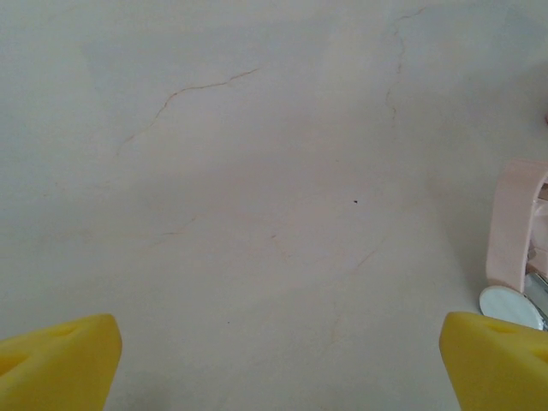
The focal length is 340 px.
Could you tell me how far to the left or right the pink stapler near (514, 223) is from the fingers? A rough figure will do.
Right by 9 cm

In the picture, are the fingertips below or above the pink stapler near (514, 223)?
Below

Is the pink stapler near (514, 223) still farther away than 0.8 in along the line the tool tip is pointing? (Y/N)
Y

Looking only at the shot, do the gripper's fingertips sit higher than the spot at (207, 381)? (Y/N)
Y

